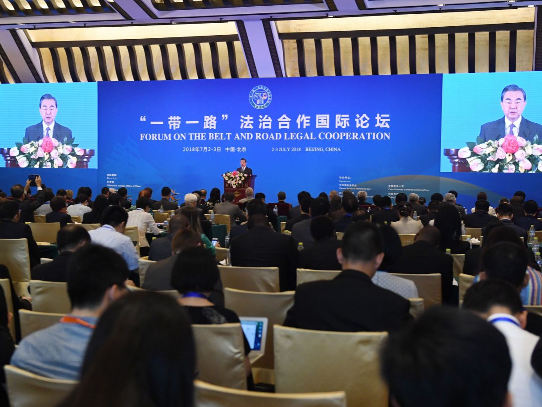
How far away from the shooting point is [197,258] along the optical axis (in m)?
3.00

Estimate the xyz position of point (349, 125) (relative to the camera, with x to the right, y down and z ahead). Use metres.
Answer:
(1.64, -1.62, 14.02)

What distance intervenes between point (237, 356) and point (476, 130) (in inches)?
450

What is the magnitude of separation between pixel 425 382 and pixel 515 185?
1286 cm

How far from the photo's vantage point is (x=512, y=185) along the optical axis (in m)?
13.1

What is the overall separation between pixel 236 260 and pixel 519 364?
3530 millimetres

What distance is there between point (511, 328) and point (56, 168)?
14727mm

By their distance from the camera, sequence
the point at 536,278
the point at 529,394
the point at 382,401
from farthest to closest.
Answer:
the point at 536,278 → the point at 382,401 → the point at 529,394

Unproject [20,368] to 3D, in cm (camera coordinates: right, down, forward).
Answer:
(-83, 55, 218)

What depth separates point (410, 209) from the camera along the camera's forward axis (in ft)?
25.5

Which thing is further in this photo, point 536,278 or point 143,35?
point 143,35

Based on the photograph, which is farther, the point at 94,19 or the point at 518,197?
the point at 94,19

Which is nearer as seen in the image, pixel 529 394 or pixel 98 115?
pixel 529 394

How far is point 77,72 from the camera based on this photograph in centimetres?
1565

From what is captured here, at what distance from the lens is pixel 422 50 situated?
14173 mm

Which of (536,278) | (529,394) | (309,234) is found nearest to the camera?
(529,394)

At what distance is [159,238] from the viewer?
5610 millimetres

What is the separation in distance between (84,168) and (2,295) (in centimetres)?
1230

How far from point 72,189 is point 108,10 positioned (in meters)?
4.49

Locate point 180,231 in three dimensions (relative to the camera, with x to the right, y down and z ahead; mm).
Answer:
(-593, 185, 4349)

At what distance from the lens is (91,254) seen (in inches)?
96.8

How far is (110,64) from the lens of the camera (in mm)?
15518

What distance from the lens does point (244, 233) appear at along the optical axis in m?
5.51
